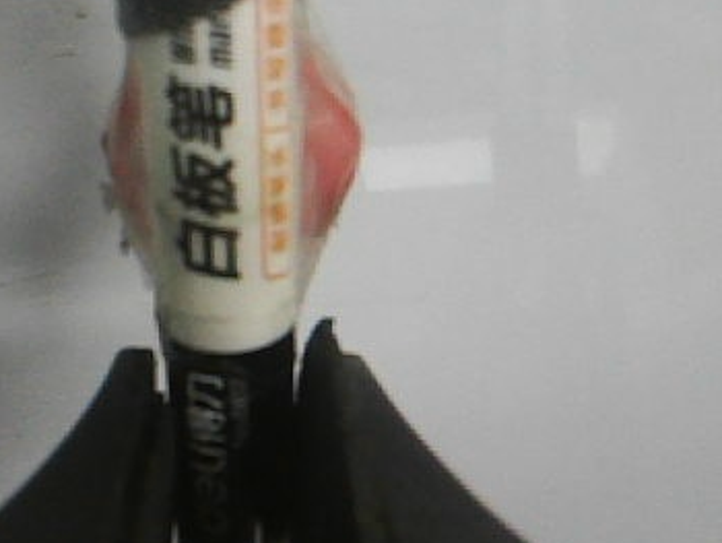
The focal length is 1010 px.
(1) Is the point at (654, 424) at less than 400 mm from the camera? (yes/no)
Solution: Yes.
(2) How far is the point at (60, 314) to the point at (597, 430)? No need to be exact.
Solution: 142 mm.
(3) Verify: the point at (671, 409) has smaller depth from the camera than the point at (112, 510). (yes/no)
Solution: No.
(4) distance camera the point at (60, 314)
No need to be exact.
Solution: 190 mm.
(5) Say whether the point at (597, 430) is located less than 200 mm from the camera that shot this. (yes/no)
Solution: No.
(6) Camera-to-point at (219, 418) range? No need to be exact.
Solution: 100 mm.
